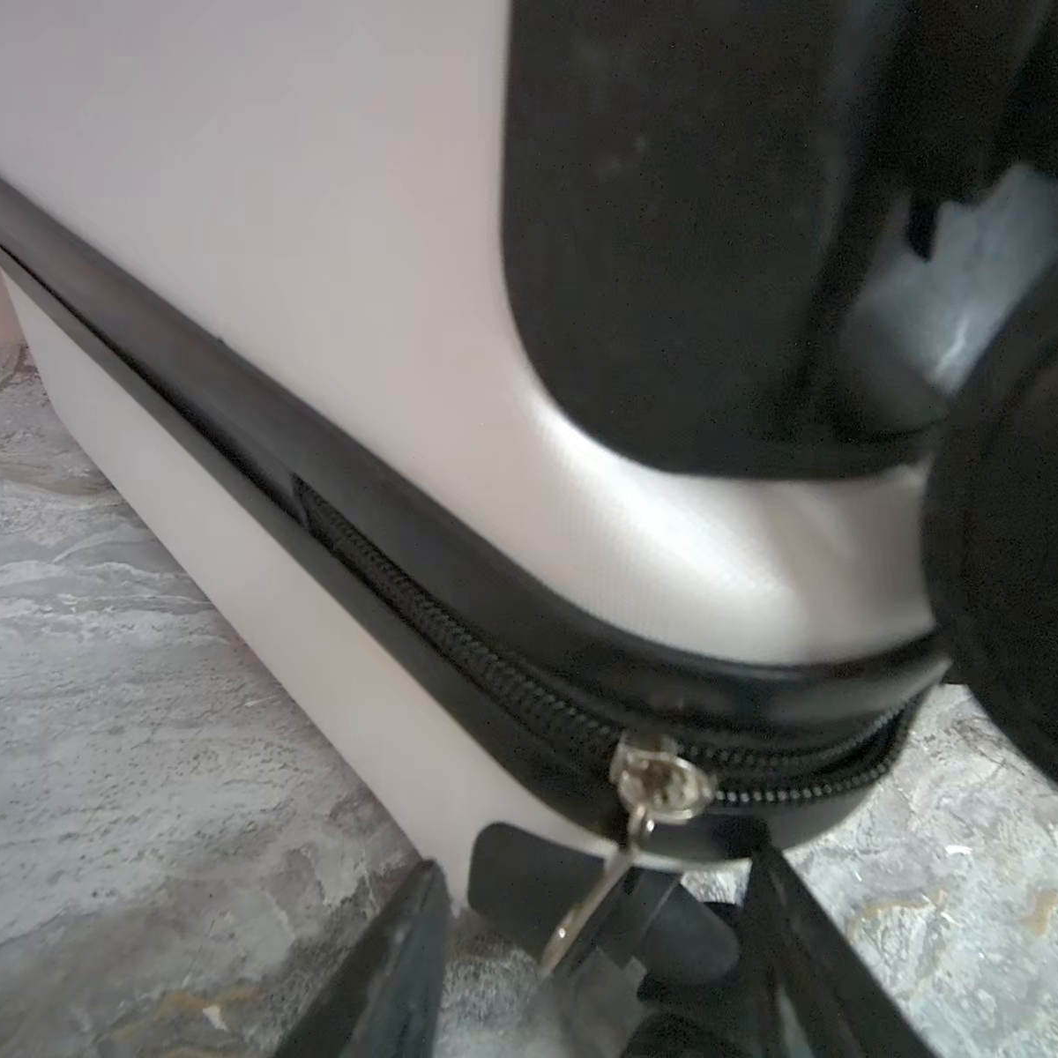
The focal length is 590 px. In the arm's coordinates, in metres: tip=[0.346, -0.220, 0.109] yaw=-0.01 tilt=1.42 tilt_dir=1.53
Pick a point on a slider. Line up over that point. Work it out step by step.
Slider: pixel (659, 787)
Going straight down, the gripper lands at: (558, 965)
Error right in the image ≈ 0.006 m
Error up in the image ≈ 0.006 m
Image right, in the arm's axes = (cos(yaw), sin(yaw)) = (cos(-0.01), sin(-0.01)) = (1.000, -0.010)
Image up, in the arm's axes = (-sin(yaw), cos(yaw)) = (0.010, 1.000)
Move = error right · image right + error up · image up = 0.006 · (1.000, -0.010) + 0.006 · (0.010, 1.000) = (0.006, 0.006) m
New position = tip + move = (0.346, -0.220) + (0.006, 0.006) = (0.352, -0.214) m
Distance to move = √(0.006² + 0.006²) = 0.008 m
Lined up before moving (within 0.02 m)? 0.008 < 0.02, so yes
